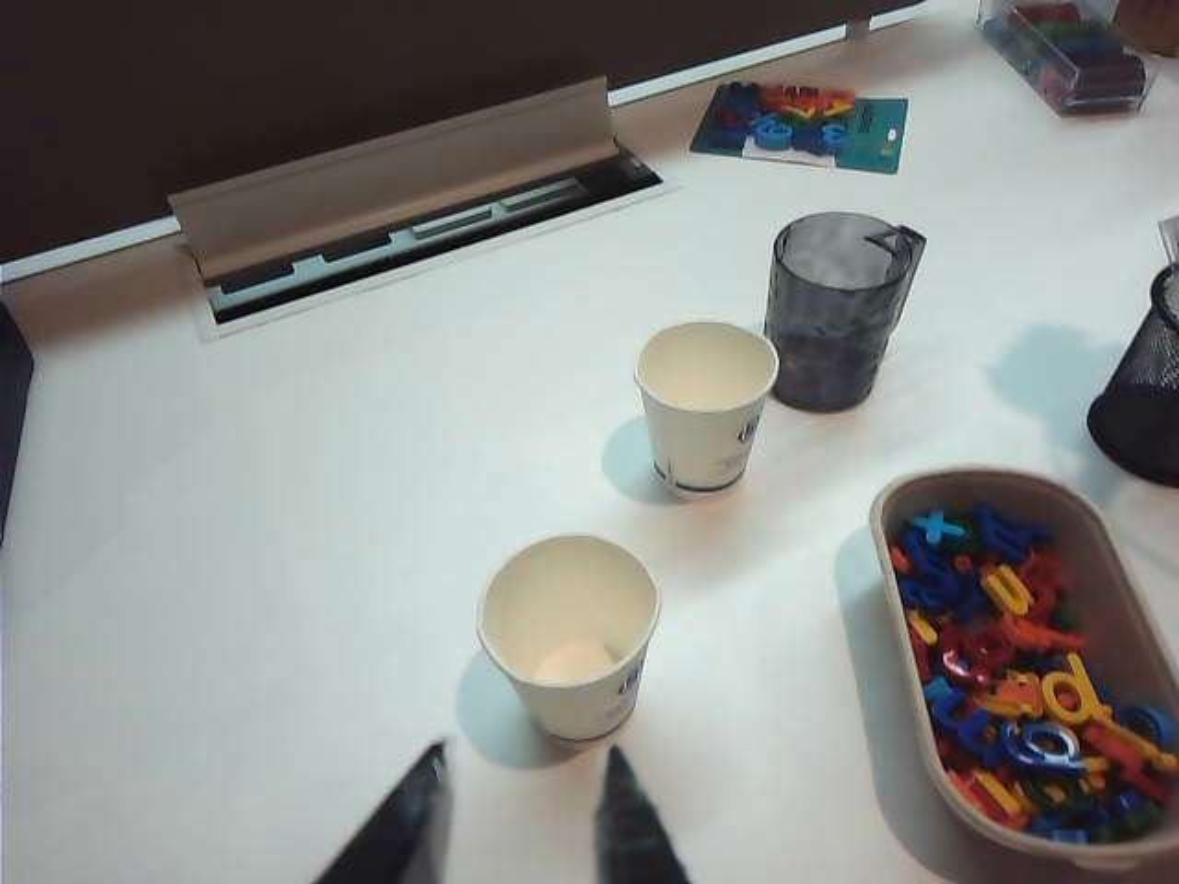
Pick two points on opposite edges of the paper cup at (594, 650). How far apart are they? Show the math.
Physical size ≈ 8.5 cm
Endpoints: (523, 549), (633, 706)
Size in the image = √((633 − 523)² + (706 − 549)²) = 192 px
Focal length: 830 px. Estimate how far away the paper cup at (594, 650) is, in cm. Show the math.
Depth = focal length × physical size ÷ size in the image = 830 × 8.5 ÷ 192 = 36.7 cm
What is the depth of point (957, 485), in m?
0.43
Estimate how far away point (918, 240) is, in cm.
50.3
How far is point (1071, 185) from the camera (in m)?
0.69
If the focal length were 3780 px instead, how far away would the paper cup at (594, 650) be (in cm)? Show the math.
Depth = focal length × physical size ÷ size in the image = 3780 × 8.5 ÷ 192 = 167.3 cm
